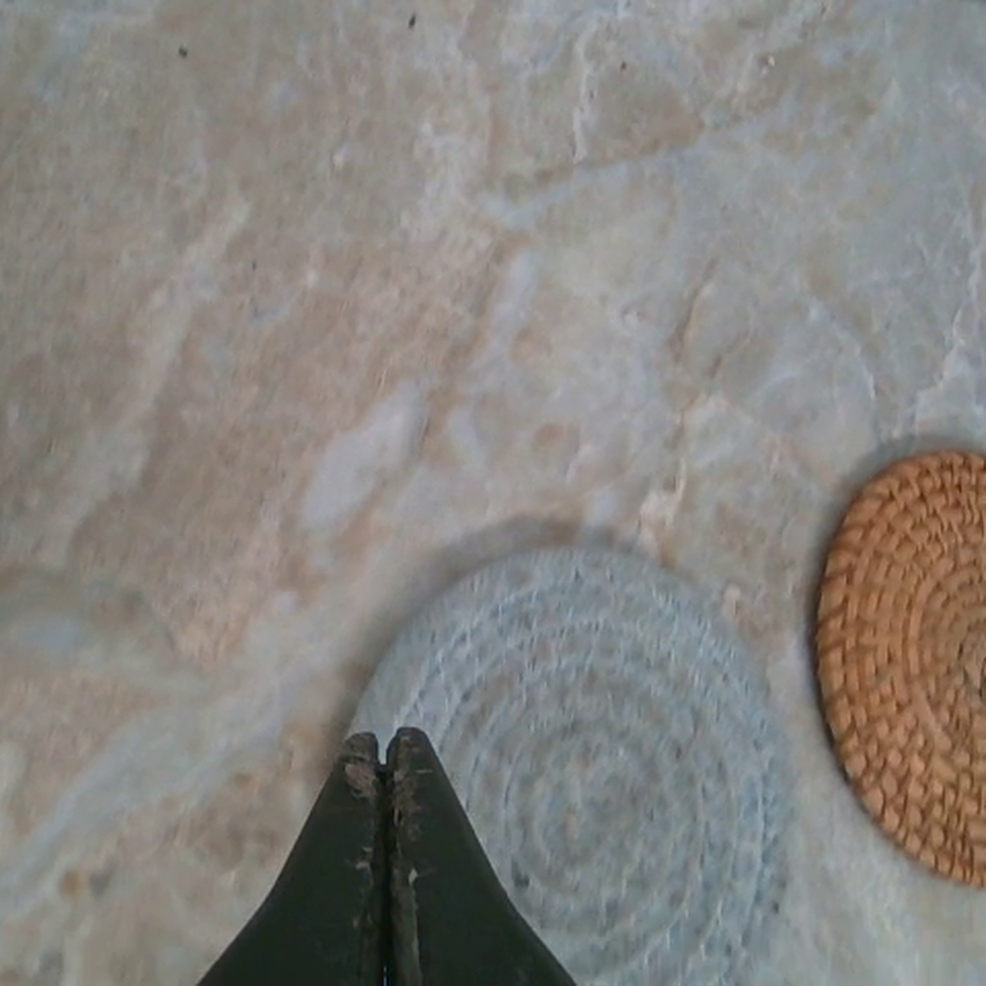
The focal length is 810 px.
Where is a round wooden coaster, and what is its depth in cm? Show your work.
Position in the image: (925, 604)
Endpoints: (924, 457), (924, 861)
Size in the image = 861 − 457 = 404 px
Physical size ≈ 9.7 cm
Depth = focal length × physical size ÷ size in the image = 810 × 9.7 ÷ 404 = 19.4 cm
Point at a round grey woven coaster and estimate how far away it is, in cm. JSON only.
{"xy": [588, 703], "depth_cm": 15.8}
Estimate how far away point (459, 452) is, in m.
0.164
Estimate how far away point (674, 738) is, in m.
0.164
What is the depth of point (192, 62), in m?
0.156
